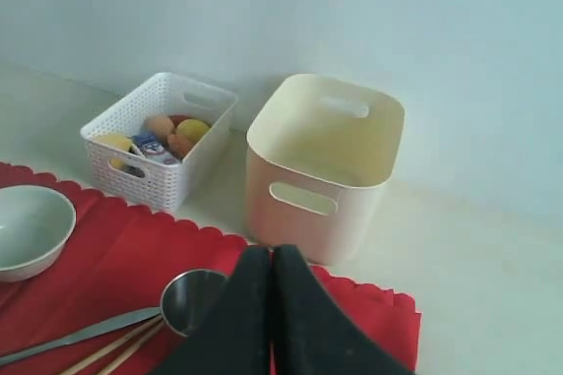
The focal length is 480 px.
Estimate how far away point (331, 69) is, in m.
0.718
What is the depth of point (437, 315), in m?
0.575
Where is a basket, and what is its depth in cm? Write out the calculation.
Position in the image: (161, 187)
Edges: (95, 118), (216, 158)
Size in pixels = sqrt((216 - 95)^2 + (158 - 118)^2) = 127 px
Actual size ≈ 18.1 cm
Depth = focal length * actual size / size in pixels = 480 * 18.1 / 127 = 68.4 cm
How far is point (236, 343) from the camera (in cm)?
7.5
